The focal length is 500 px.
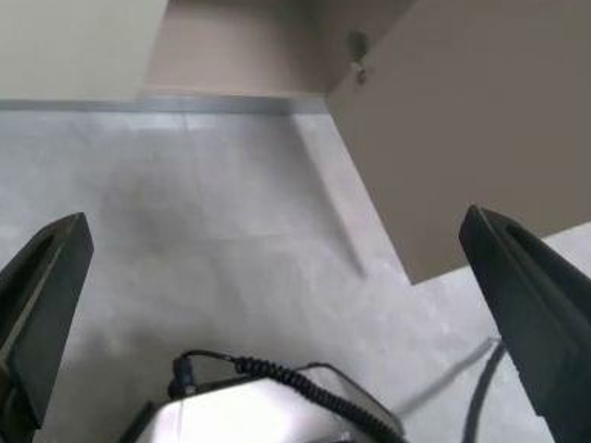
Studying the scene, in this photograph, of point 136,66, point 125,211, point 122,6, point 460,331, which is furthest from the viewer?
point 460,331

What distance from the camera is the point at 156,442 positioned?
0.52m

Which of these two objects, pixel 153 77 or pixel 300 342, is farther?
pixel 300 342

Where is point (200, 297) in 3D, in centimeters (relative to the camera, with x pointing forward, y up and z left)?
(85.8, -13.5, 16.6)

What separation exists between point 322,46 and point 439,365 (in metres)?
0.69

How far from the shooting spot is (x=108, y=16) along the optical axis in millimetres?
611

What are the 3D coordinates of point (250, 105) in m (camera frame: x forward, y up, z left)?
(0.965, 0.221, 0.088)

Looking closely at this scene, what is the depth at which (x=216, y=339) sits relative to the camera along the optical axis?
847mm

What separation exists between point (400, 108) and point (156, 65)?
0.41 metres

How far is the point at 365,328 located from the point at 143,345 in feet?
1.44

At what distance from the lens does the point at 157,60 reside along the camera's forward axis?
81.6cm

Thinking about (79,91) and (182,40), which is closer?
(79,91)

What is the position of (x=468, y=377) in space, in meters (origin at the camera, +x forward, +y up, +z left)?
(1.078, -0.334, -0.367)

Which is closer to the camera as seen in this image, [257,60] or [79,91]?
[79,91]

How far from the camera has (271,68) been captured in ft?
3.05

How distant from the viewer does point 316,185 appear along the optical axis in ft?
3.46

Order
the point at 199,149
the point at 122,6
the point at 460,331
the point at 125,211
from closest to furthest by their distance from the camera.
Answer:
the point at 122,6
the point at 125,211
the point at 199,149
the point at 460,331

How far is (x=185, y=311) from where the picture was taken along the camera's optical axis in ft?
2.75

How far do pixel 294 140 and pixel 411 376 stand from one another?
0.54 metres

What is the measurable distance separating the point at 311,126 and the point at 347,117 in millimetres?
166

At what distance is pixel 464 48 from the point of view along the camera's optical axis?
28.61 inches

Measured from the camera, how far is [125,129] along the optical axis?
0.89m

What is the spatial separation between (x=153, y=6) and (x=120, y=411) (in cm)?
58.2
